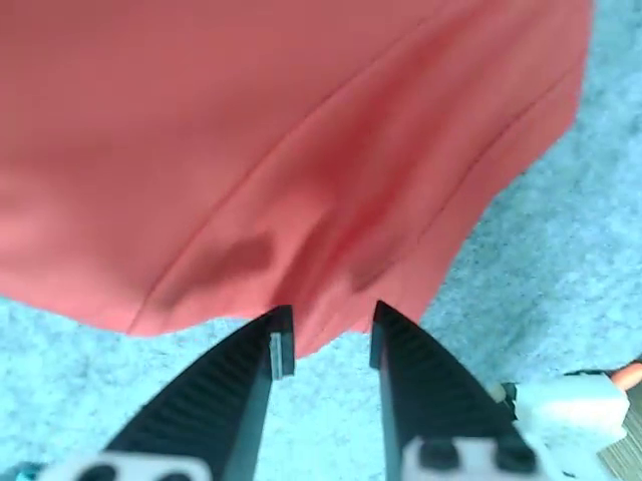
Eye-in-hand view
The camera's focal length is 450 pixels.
how far away is point x=472, y=351 from the camera in this shot
Give it in centimeters. Roughly is fine.
It's about 19 cm away.
If I'm looking through this camera, how far away is point x=149, y=456 in centimeters? Roughly is fine.
Estimated at 8 cm.
9 cm — is point x=277, y=199 closer than that to the camera? (yes/no)
no
